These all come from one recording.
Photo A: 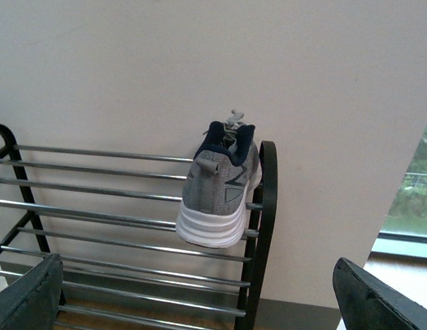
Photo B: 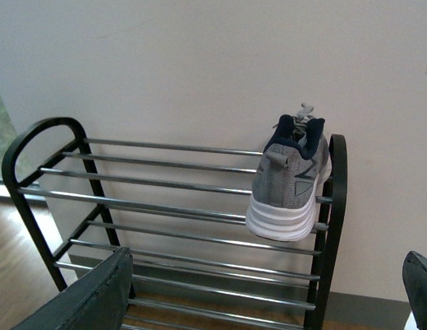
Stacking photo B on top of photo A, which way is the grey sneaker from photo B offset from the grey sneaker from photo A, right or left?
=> right
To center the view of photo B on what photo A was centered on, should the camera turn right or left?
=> right
